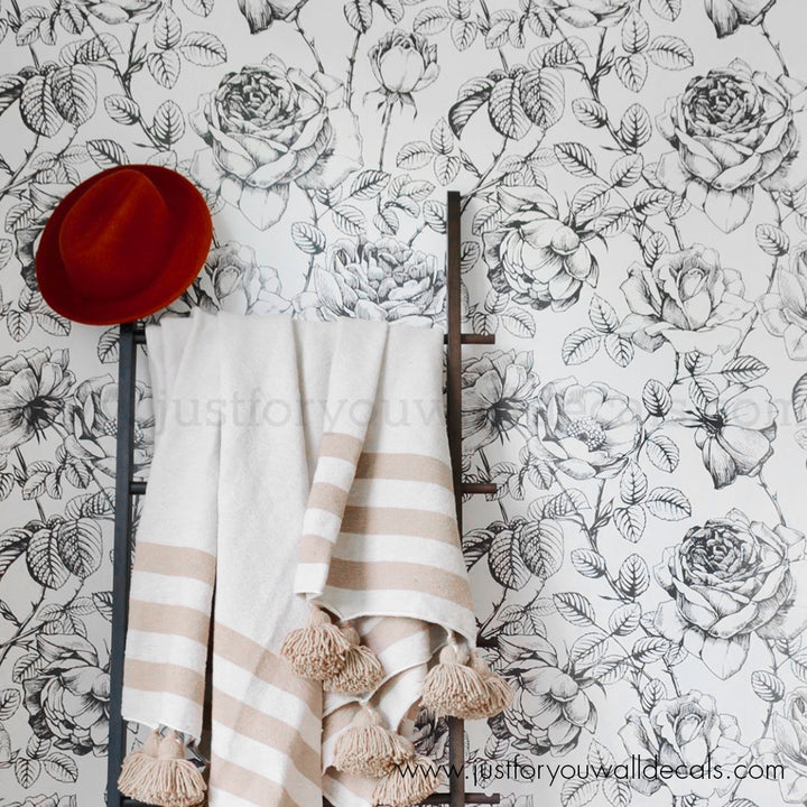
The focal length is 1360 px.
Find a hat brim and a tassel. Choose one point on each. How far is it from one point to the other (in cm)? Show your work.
Hat brim: pixel (152, 293), depth ≈ 228.2 cm
Tassel: pixel (370, 747), depth ≈ 212.0 cm
Difference in the image plane ≈ 81.1 cm
Depth difference = 228.2 - 212.0 = 16.2 cm
Distance = √(difference in the image plane² + depth difference²) = √(81.1² + 16.2²) = 82.7 cm
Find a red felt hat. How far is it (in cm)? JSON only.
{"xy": [123, 246], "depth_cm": 224.2}
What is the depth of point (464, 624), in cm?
216.6
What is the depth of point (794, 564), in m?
2.402
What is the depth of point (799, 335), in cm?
244.1
